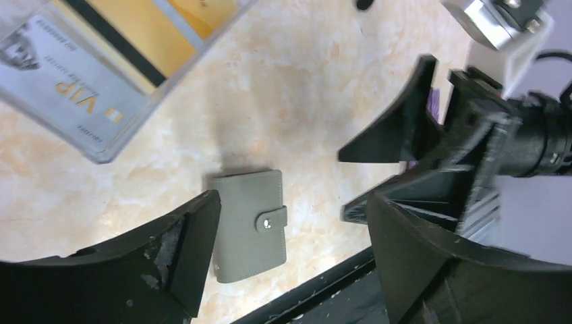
end effector lateral offset to the credit cards at (135, 34): 12 centimeters left
jaw tips to the credit cards at (135, 34) forward along the approach axis: 14 centimeters
